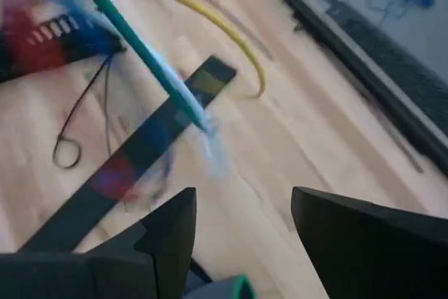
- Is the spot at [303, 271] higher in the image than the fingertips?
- no
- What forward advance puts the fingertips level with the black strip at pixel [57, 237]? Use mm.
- approximately 183 millimetres
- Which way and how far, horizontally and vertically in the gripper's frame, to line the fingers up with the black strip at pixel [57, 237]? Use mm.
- left 216 millimetres and down 167 millimetres
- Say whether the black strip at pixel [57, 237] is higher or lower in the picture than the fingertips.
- lower
